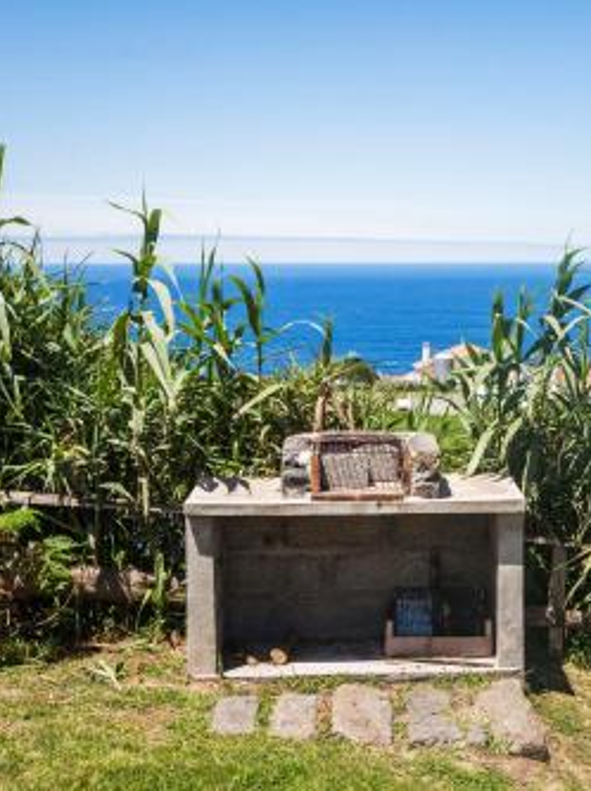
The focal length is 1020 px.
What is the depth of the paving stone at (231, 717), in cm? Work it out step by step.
Edge pixels: (211, 714), (257, 714)
Real size ≈ 19.4 cm
Size in the image = 257 - 211 = 46 px
Distance from the camera = focal length · real size / size in the image = 1020 · 19.4 / 46 = 430.2 cm
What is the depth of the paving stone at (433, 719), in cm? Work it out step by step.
Edge pixels: (431, 687), (431, 745)
Real size ≈ 24.5 cm
Size in the image = 745 - 687 = 58 px
Distance from the camera = focal length · real size / size in the image = 1020 · 24.5 / 58 = 430.9 cm
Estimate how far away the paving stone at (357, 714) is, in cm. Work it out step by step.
Edge pixels: (330, 714), (392, 714)
Real size ≈ 26.7 cm
Size in the image = 392 - 330 = 62 px
Distance from the camera = focal length · real size / size in the image = 1020 · 26.7 / 62 = 439.3 cm
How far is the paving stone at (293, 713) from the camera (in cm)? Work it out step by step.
Edge pixels: (269, 716), (318, 715)
Real size ≈ 20.5 cm
Size in the image = √((318 - 269)² + (716 - 715)²) = 49 px
Distance from the camera = focal length · real size / size in the image = 1020 · 20.5 / 49 = 426.7 cm
